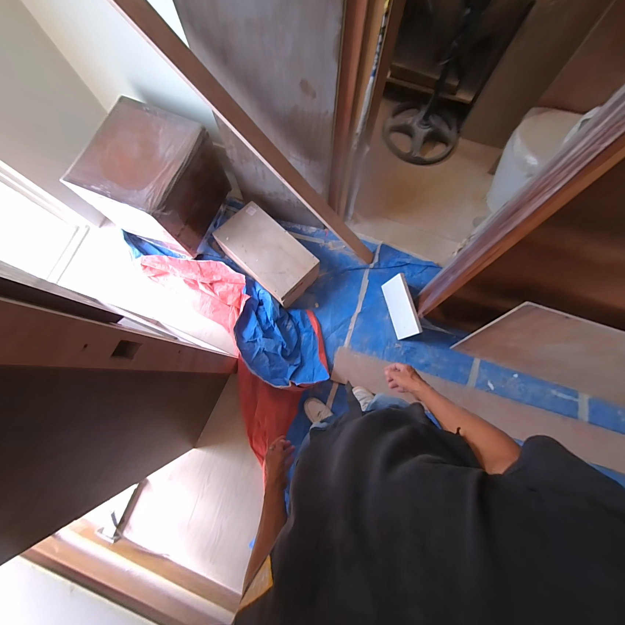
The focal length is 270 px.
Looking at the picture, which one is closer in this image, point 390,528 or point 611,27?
point 390,528

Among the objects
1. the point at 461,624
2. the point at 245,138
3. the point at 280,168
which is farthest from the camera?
the point at 280,168

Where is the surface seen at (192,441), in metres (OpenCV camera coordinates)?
(-0.588, 0.630, 1.330)

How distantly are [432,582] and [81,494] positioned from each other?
86.9 cm

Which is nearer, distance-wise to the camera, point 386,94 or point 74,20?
point 74,20

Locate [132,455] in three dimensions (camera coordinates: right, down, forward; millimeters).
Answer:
(-561, 447, 848)

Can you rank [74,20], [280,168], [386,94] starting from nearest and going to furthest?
[280,168], [74,20], [386,94]

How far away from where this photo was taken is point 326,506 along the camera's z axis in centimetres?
26.7

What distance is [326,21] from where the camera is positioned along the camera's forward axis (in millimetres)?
723

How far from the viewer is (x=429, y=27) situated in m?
1.45

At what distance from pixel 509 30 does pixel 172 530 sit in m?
2.97

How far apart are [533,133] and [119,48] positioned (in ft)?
7.16

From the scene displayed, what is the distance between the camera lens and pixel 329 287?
1.51 meters

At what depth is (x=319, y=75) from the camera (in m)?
0.84

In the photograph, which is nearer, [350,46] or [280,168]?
[350,46]

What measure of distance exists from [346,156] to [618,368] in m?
1.51

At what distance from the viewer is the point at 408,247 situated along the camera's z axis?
5.302ft

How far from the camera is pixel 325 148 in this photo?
1111 millimetres

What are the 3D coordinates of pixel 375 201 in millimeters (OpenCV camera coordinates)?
(420, -746, 1826)

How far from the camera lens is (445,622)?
137 millimetres

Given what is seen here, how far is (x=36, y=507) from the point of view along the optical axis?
0.55 m

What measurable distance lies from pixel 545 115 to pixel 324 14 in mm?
1275

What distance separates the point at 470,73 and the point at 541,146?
736mm
